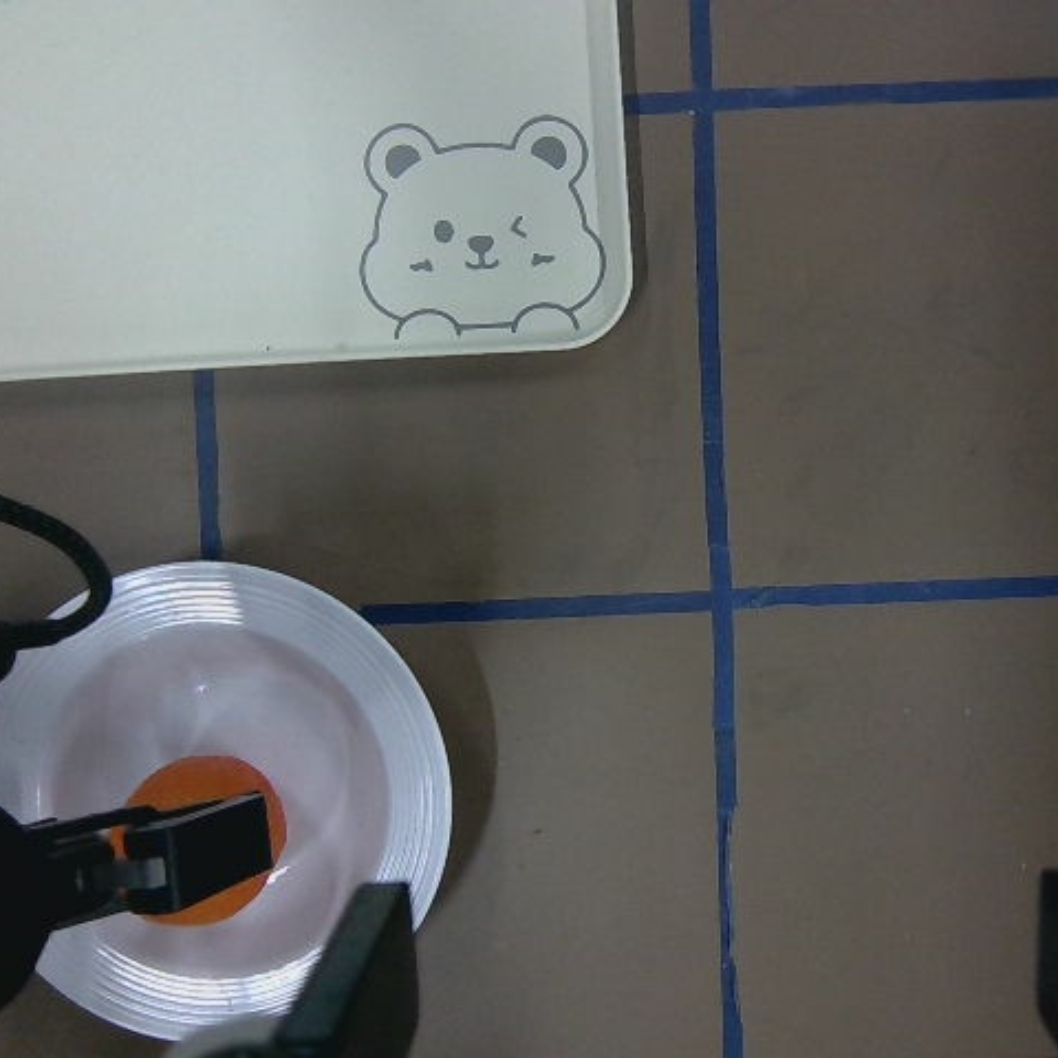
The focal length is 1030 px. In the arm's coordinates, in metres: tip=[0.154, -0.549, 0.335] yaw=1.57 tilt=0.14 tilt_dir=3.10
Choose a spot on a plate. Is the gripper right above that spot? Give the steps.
Plate: pixel (408, 752)
Going straight down, the gripper lands at: (669, 667)
Gap right in the picture: about -0.121 m
Gap up in the picture: about -0.032 m
Picture right, in the arm's axes = (cos(yaw), sin(yaw)) = (cos(1.57), sin(1.57)) = (0.001, 1.000)
Picture up, in the arm's axes = (-sin(yaw), cos(yaw)) = (-1.000, 0.001)
Move = gap right * picture right + gap up * picture up = -0.121 * (0.001, 1.000) + (-0.032) * (-1.000, 0.001) = (0.032, -0.121) m
Goal = tip + move = (0.154, -0.549) + (0.032, -0.121) = (0.186, -0.670) m
Distance to move = sqrt(0.032^2 + (-0.121)^2) = 0.125 m
Lined up (within 0.02 m)? 0.125 >= 0.02, so no
